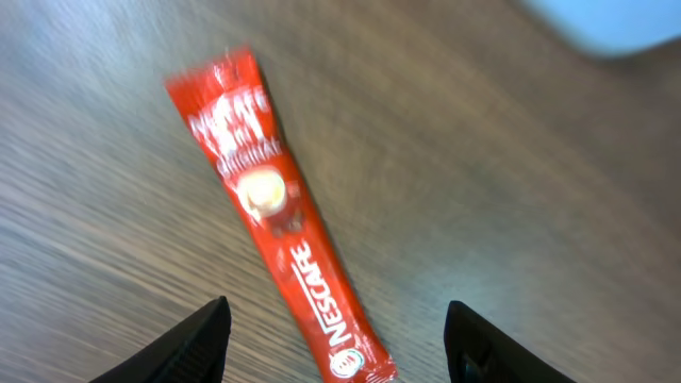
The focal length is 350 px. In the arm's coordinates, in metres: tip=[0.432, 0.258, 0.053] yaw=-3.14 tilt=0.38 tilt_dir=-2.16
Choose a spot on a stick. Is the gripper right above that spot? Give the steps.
Stick: at (282, 255)
Going straight down, the gripper lands at: (309, 256)
Gap right in the image ~ -0.012 m
Gap up in the image ~ 0.001 m
Image right, in the arm's axes = (cos(yaw), sin(yaw)) = (cos(-3.14), sin(-3.14)) = (-1.000, -0.002)
Image up, in the arm's axes = (-sin(yaw), cos(yaw)) = (0.002, -1.000)
Move = gap right * image right + gap up * image up = -0.012 * (-1.000, -0.002) + 0.001 * (0.002, -1.000) = (0.012, -0.001) m
Goal = tip + move = (0.432, 0.258) + (0.012, -0.001) = (0.444, 0.257) m
Distance to move = sqrt(0.012**2 + (-0.001)**2) = 0.012 m
Lined up (within 0.02 m)? 0.012 < 0.02, so yes
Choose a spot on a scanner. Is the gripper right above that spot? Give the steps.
Scanner: at (612, 21)
Going straight down, the gripper lands at: (309, 256)
Gap right in the image ~ 0.150 m
Gap up in the image ~ 0.110 m
Image right, in the arm's axes = (cos(yaw), sin(yaw)) = (cos(-3.14), sin(-3.14)) = (-1.000, -0.002)
Image up, in the arm's axes = (-sin(yaw), cos(yaw)) = (0.002, -1.000)
Move = gap right * image right + gap up * image up = 0.150 * (-1.000, -0.002) + 0.110 * (0.002, -1.000) = (-0.150, -0.110) m
Goal = tip + move = (0.432, 0.258) + (-0.150, -0.110) = (0.282, 0.148) m
Distance to move = sqrt((-0.150)**2 + (-0.110)**2) = 0.186 m
Lined up (within 0.02 m)? 0.186 >= 0.02, so no
